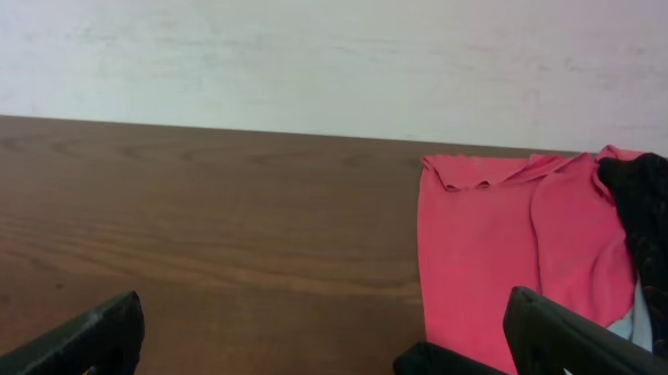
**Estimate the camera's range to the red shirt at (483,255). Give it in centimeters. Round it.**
37cm.

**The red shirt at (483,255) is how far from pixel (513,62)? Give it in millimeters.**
319mm.

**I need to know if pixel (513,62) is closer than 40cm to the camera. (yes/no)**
No.

